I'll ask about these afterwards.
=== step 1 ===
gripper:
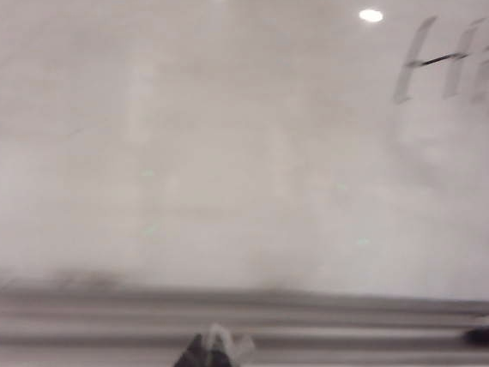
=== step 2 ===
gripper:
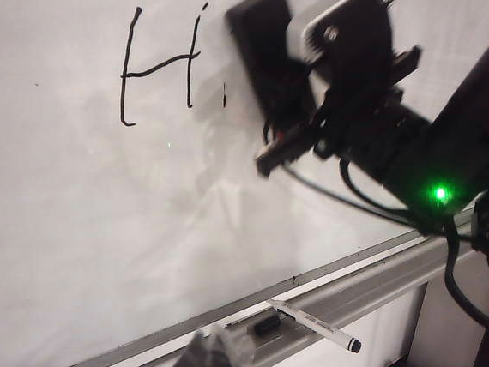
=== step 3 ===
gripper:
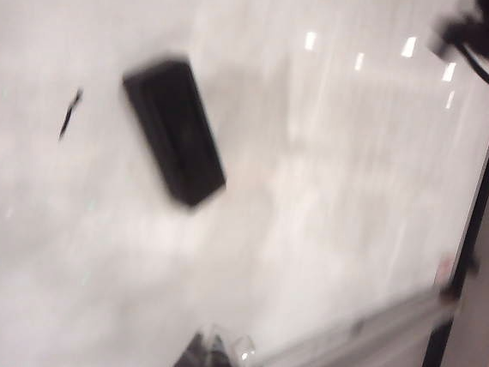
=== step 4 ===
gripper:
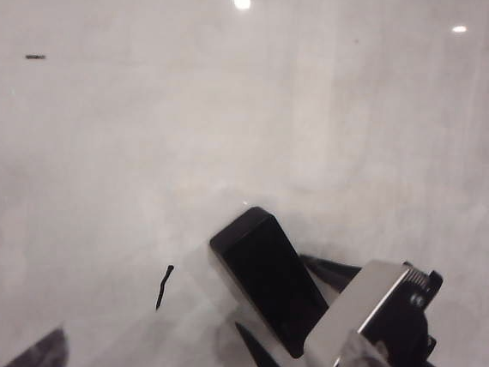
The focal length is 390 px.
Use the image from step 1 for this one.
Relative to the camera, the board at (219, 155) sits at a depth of 41 cm.
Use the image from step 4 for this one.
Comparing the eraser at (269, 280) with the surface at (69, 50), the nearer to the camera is the surface at (69, 50).
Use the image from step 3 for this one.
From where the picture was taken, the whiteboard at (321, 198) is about 53 cm away.
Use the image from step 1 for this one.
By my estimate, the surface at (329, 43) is 41 cm from the camera.
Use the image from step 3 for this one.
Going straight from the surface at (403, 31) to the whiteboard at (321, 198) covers 26 cm.
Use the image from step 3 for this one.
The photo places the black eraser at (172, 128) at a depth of 32 cm.
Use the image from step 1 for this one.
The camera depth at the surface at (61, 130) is 38 cm.
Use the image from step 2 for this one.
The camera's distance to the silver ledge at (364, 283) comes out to 56 cm.
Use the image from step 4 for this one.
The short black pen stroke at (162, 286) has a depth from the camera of 29 cm.
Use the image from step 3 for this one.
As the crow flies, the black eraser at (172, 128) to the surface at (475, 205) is 87 cm.
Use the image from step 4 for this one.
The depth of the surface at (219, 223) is 30 cm.
